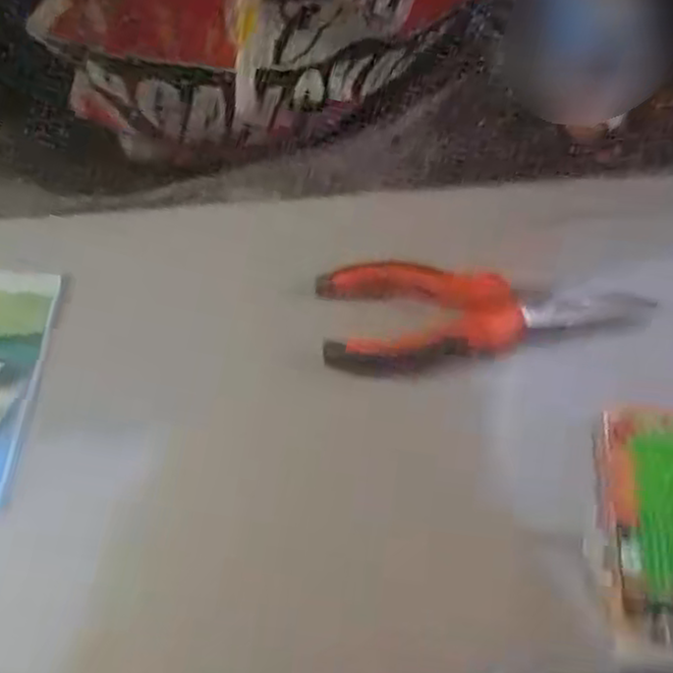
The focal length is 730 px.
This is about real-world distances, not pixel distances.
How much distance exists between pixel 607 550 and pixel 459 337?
10.9cm

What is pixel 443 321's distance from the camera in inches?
13.38

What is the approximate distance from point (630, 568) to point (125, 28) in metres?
0.291

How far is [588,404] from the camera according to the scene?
0.333 m

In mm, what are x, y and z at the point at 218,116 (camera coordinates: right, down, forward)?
(-59, -110, 365)

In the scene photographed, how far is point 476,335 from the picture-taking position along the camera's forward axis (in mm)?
332

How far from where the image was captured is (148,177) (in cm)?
43.6

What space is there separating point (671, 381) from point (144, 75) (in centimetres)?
26.5

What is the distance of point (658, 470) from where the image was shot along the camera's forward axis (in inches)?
11.70

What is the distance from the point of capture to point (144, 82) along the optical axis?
1.084 feet

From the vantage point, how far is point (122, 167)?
0.435 meters

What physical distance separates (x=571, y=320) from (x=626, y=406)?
44mm

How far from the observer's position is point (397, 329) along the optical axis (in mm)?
346

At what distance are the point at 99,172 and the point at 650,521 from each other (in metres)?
0.347

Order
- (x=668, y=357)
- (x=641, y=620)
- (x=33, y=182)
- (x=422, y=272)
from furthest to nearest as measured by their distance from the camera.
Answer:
(x=33, y=182) > (x=422, y=272) > (x=668, y=357) > (x=641, y=620)

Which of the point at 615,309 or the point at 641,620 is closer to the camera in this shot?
the point at 641,620

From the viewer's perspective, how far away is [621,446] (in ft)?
1.023

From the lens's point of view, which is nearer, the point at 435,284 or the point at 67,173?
the point at 435,284

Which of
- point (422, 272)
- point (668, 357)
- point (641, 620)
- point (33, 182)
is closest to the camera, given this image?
point (641, 620)

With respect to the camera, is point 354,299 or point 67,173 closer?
point 354,299

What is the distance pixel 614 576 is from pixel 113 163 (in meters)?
0.345

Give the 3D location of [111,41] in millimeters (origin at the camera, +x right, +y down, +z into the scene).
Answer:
(-92, -120, 297)

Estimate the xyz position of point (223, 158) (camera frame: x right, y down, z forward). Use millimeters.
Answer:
(-65, -102, 419)
